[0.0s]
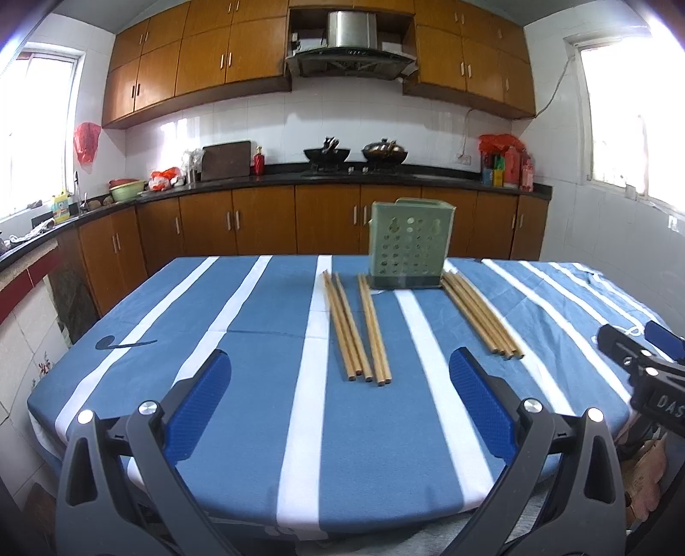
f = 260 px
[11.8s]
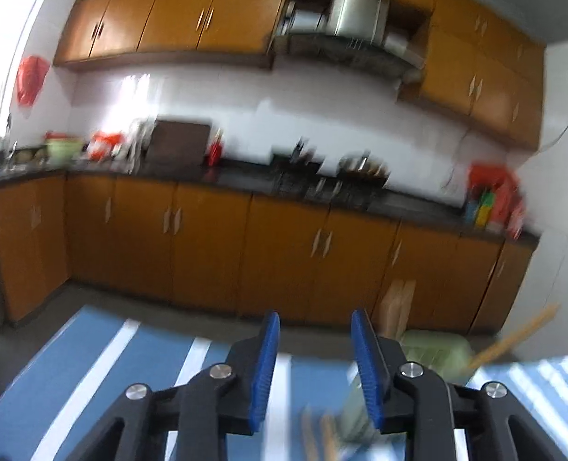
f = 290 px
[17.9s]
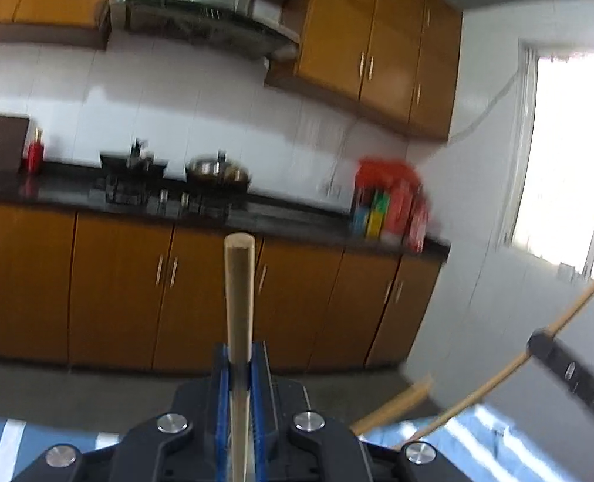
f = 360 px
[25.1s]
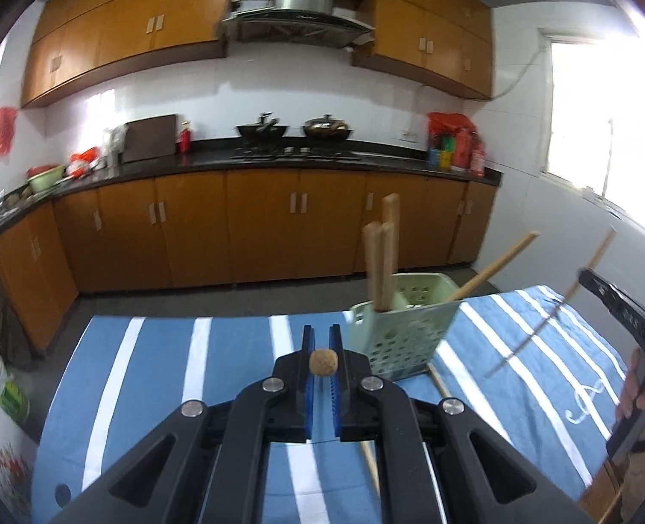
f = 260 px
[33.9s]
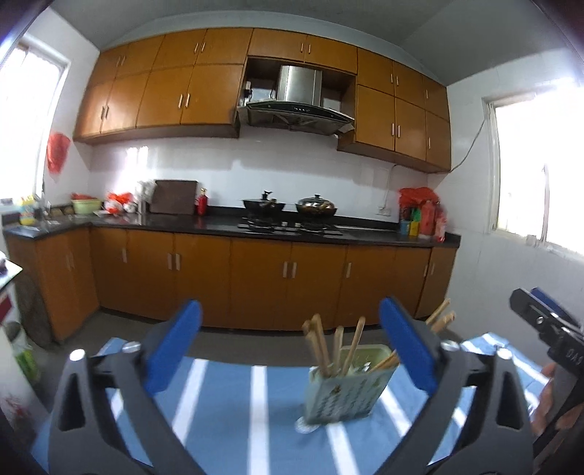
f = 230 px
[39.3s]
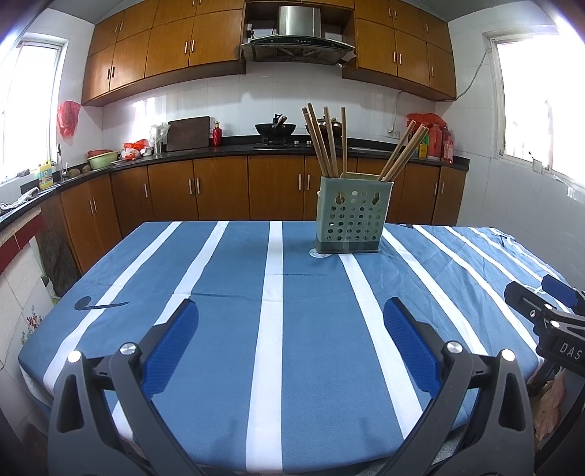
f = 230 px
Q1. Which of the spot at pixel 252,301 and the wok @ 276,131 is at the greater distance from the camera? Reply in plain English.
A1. The wok @ 276,131 is deeper.

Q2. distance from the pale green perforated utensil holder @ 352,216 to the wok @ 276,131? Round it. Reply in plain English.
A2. I get 138 cm.

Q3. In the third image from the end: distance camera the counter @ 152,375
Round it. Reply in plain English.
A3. Depth: 30 cm.

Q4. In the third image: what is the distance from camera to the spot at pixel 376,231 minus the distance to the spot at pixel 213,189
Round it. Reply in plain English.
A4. 60 cm more distance.

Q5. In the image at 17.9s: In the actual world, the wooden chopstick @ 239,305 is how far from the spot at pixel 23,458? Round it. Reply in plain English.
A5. It comes to 44 cm.

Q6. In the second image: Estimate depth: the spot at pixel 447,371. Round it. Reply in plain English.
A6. Maybe 24 cm.

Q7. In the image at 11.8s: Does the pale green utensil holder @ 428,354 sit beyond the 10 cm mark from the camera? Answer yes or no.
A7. Yes

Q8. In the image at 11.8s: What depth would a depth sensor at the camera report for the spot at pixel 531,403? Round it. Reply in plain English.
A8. It's 32 cm away.

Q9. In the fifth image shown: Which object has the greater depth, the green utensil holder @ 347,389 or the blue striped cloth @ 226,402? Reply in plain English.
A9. The farther one is the blue striped cloth.

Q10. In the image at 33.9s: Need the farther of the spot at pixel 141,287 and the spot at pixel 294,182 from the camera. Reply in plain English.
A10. The more distant is the spot at pixel 294,182.

